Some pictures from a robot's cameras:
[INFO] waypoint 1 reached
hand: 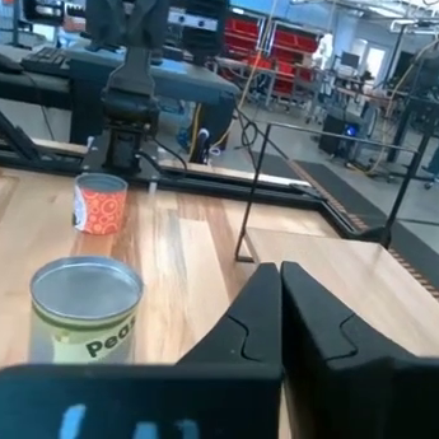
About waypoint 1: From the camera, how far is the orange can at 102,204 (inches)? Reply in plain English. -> 20 inches from the camera.
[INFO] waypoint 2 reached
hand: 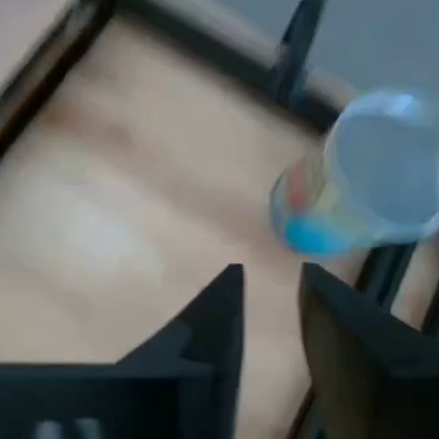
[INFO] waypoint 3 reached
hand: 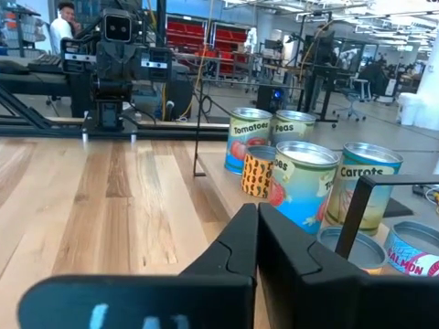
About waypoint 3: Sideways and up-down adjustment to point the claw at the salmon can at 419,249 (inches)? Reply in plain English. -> Jog 7 inches to the right and 5 inches down.
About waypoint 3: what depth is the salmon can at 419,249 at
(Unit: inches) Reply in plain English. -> The salmon can at 419,249 sits about 12 inches away.
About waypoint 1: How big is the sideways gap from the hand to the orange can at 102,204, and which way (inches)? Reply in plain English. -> Looks like 7 inches to the left.
